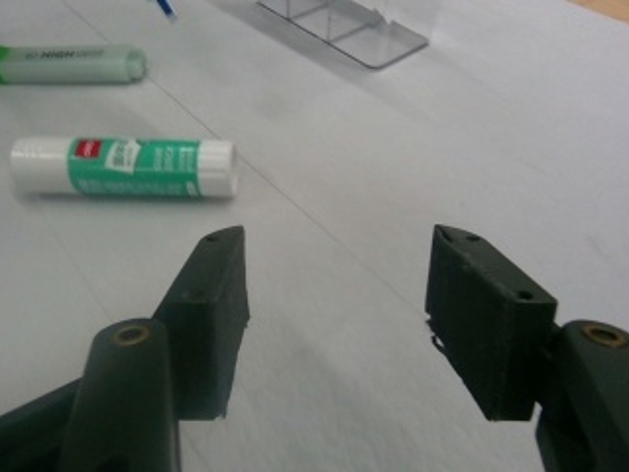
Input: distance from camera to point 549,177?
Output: 0.217 m
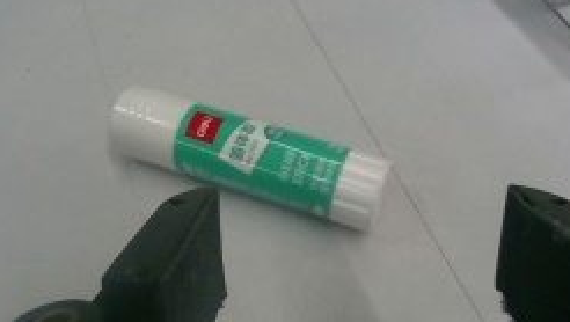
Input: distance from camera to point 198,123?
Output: 0.169 m
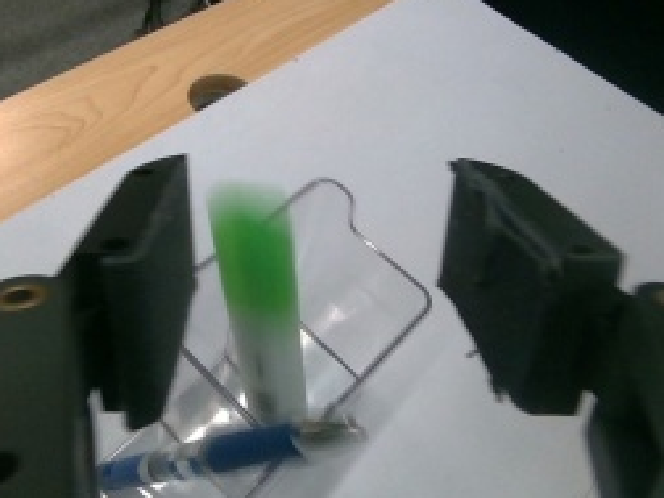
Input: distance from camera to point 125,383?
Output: 0.085 m
